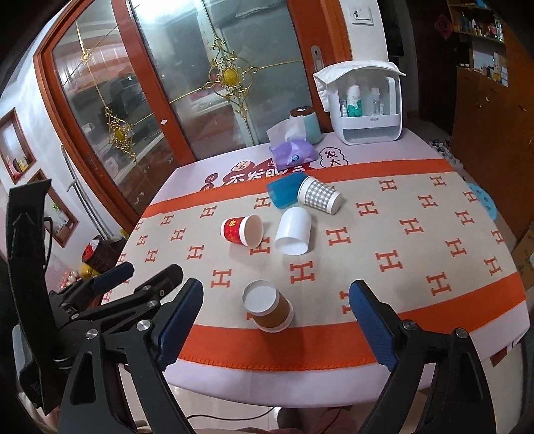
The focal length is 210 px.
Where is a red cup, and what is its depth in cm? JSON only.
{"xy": [245, 231], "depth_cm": 42.8}
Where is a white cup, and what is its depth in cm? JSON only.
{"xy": [292, 240], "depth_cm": 39.5}
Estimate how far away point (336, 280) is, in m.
0.366
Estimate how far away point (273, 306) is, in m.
0.281
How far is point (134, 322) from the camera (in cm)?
9.0
